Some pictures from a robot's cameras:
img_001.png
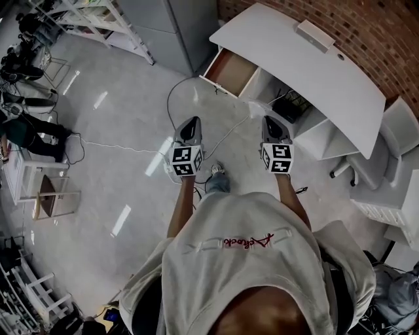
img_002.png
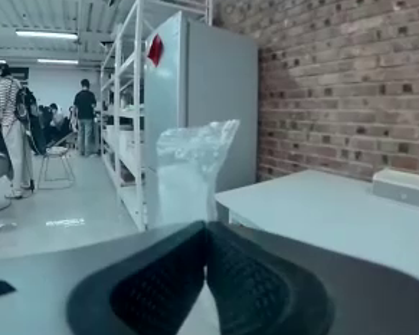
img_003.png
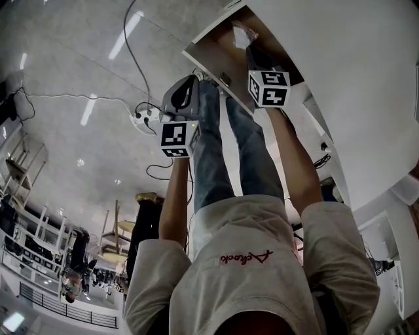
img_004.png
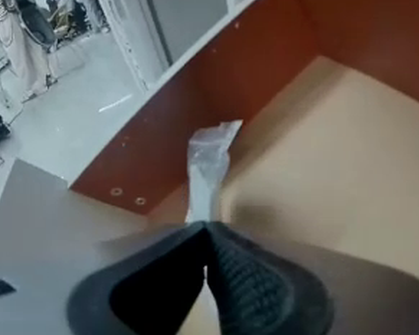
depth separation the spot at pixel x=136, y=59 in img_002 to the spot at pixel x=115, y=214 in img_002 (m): 0.91
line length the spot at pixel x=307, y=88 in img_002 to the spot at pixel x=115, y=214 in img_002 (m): 2.10
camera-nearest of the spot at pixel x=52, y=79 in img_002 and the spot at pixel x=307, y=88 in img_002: spot at pixel x=307, y=88 in img_002
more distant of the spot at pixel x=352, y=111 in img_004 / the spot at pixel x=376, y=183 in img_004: spot at pixel x=352, y=111 in img_004
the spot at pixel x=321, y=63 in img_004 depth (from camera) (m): 0.19
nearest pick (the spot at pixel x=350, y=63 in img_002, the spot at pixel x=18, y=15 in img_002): spot at pixel x=350, y=63 in img_002
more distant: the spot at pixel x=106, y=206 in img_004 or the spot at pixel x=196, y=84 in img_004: spot at pixel x=106, y=206 in img_004
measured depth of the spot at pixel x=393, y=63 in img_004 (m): 0.12
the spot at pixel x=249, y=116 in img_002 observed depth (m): 1.25
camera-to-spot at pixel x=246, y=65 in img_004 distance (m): 0.17
